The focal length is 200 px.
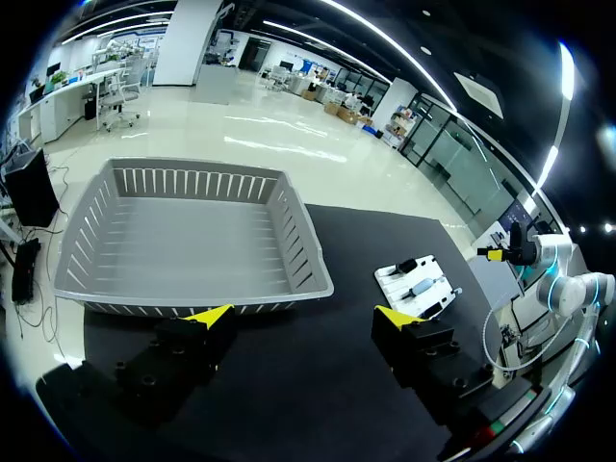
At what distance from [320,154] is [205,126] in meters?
1.591

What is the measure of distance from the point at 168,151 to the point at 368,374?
7.145 ft

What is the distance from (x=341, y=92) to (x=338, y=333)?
22.578ft

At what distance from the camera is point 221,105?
2.745 metres

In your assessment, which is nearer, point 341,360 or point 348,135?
point 341,360

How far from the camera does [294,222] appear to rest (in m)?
0.311

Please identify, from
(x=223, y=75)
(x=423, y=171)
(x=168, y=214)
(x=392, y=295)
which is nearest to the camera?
(x=168, y=214)

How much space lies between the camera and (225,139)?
2.011m

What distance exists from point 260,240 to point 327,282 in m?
0.152

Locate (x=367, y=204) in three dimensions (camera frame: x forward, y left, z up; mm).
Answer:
(2180, -625, 333)

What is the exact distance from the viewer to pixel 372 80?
5038 millimetres

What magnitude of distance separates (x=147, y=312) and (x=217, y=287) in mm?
108

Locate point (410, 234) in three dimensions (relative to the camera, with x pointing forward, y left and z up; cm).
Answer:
(59.4, -31.8, 0.0)

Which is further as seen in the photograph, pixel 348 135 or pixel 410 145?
pixel 410 145

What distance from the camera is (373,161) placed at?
349.3 cm

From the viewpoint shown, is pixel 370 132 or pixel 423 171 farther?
pixel 370 132

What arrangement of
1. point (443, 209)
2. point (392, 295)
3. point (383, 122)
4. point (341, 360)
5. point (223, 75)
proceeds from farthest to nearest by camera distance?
point (383, 122), point (443, 209), point (223, 75), point (392, 295), point (341, 360)

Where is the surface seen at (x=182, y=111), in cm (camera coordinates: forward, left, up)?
(214.3, 190.8, 183.1)

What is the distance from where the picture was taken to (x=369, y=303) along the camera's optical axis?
13.26 inches

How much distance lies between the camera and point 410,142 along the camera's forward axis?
16.900 ft

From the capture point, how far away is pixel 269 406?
0.168 meters

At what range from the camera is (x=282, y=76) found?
15.603 ft

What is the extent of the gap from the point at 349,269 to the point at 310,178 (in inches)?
71.14
